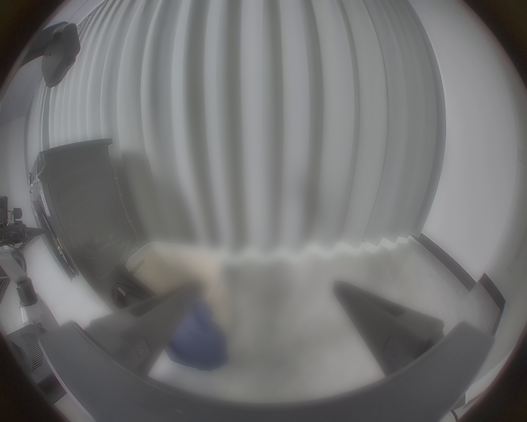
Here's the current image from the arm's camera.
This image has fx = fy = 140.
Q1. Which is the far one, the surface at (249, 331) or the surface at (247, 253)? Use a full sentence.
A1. Of the surface at (249, 331) and the surface at (247, 253), the one with the larger depth is the surface at (247, 253).

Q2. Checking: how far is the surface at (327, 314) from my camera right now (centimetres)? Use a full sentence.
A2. Along the camera's viewing axis, the surface at (327, 314) is 54 centimeters out.

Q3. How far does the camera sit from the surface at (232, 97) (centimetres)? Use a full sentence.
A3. The estimated depth of the surface at (232, 97) from the camera is 56 centimeters.

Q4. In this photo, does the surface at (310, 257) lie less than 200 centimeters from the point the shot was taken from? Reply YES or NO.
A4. YES

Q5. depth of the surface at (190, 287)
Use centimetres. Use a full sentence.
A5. The camera sees the surface at (190, 287) at a depth of 9 centimeters.

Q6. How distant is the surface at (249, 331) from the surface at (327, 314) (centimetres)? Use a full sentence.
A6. The distance of the surface at (327, 314) from the surface at (249, 331) is about 37 centimeters.

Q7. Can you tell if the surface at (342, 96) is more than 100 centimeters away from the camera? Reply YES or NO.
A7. NO

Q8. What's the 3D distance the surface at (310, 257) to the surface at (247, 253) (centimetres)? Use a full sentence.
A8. The vector from the surface at (310, 257) to the surface at (247, 253) has a length of 43 centimeters.

